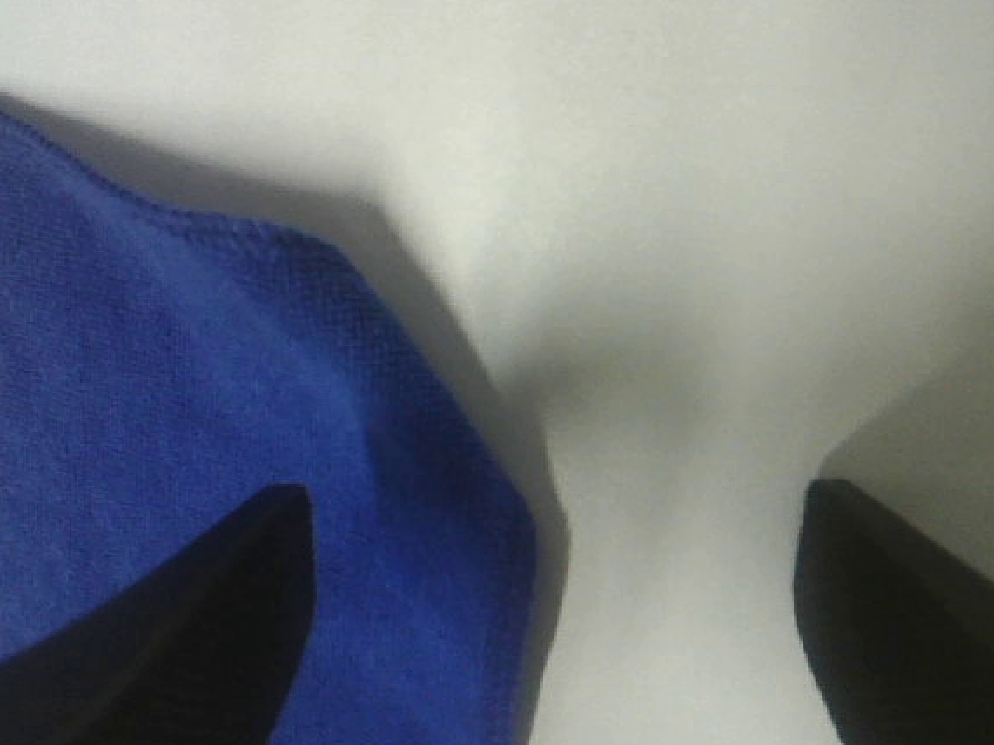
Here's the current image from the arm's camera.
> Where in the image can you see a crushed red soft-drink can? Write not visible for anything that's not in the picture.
not visible
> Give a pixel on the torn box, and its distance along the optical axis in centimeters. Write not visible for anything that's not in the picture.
not visible
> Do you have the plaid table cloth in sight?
no
